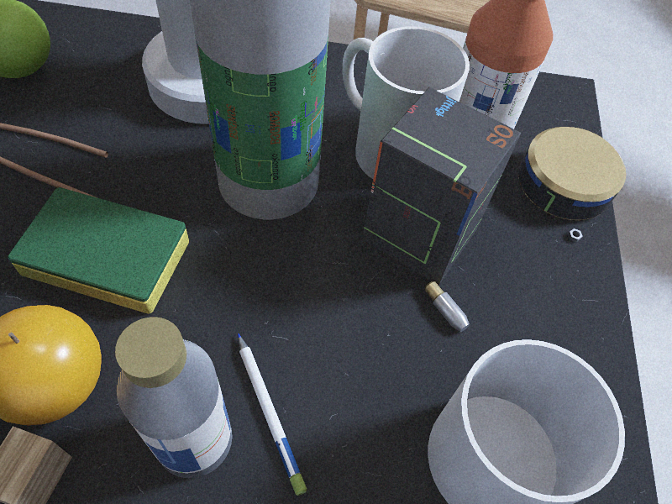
The bottle @ (172, 397) closer than the sponge @ (101, 249)?
Answer:
Yes
what is distance of the spot at (569, 30) to the camera
I need it in centimeters. Number only.
Answer:
216.9
Which one is less deep in the scene, the pen @ (272, 419) or the can @ (571, 173)?
Answer:
pen
camera to the spot at (656, 132) distance pls
I need it in centimeters. Number only.
Answer:
191.3
Measure how far the sponge @ (101, 249) and the spot at (411, 464) are from each other. I need it in centimeters. Number only.
Answer:
27.2
